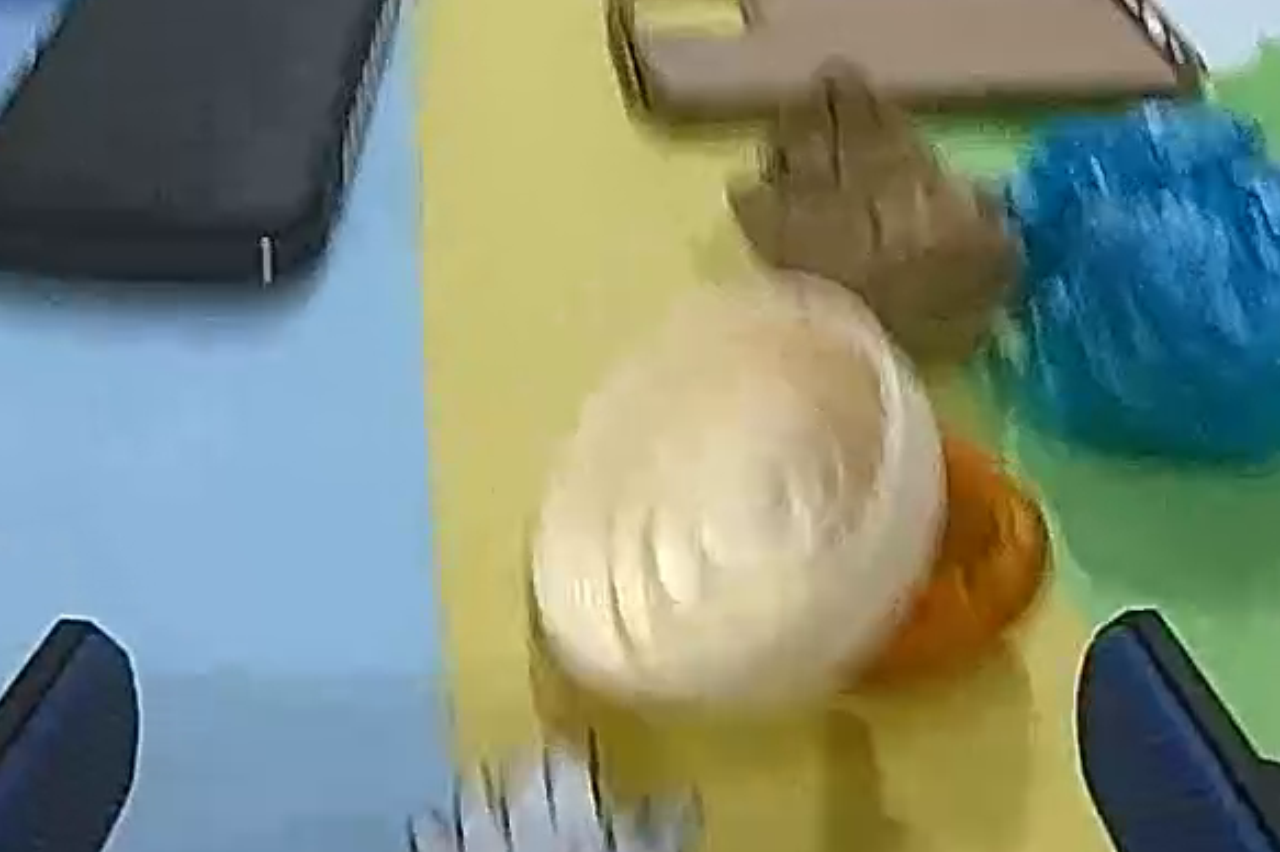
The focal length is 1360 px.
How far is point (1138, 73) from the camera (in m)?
0.33
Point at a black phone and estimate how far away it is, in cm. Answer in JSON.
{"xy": [183, 80], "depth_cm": 29.0}
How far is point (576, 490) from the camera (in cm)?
19.8
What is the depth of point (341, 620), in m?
0.20
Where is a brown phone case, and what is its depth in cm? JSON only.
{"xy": [896, 25], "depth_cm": 34.3}
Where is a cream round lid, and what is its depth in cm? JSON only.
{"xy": [732, 497], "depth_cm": 18.6}
